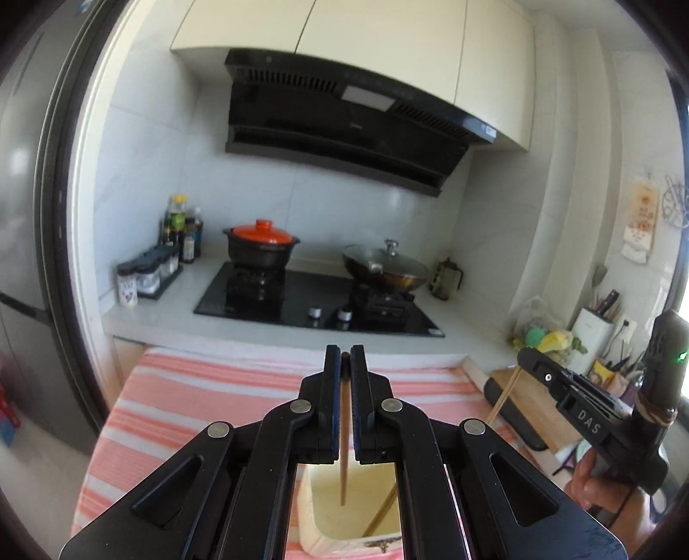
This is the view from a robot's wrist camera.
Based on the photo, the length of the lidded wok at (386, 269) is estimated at 293 millimetres.
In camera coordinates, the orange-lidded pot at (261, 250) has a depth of 728 millimetres.
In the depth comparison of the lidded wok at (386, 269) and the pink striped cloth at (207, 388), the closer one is the pink striped cloth.
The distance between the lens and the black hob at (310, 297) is 851 millimetres.
